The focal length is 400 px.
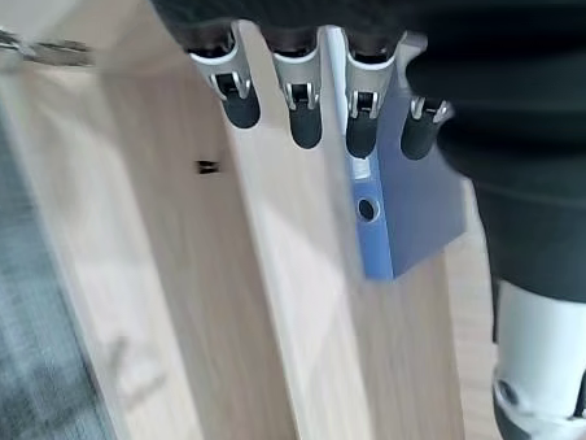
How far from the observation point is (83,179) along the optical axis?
0.580 metres

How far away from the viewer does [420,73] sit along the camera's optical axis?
2.57 inches

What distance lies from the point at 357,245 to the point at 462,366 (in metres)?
0.334

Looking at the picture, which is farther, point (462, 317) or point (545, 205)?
point (462, 317)

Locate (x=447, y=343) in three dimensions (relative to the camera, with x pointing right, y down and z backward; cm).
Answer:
(22.5, 17.8, -55.9)

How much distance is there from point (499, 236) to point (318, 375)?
1.040 feet

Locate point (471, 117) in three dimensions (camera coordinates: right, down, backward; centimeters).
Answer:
(2.8, -1.6, -6.3)

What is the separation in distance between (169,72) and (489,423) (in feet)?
2.215

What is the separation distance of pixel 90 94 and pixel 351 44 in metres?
0.555

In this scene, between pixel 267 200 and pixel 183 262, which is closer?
pixel 267 200

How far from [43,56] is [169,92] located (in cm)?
18.9

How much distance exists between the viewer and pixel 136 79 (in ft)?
2.059

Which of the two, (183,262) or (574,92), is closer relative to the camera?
(574,92)

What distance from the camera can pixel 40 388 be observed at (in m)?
0.588

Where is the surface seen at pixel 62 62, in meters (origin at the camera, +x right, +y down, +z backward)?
(-0.266, -0.181, -0.521)

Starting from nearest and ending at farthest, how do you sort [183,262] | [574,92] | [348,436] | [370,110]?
[574,92] → [370,110] → [348,436] → [183,262]

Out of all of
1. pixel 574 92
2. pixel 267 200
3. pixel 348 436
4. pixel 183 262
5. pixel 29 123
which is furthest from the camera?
pixel 183 262

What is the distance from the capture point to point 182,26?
0.307ft

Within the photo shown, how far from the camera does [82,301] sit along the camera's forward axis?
1.925 ft

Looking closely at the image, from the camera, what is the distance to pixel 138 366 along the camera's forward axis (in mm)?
618

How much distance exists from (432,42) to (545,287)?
4.3 centimetres

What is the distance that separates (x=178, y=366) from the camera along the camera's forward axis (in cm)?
65.9

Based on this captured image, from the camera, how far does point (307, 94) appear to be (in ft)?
0.507
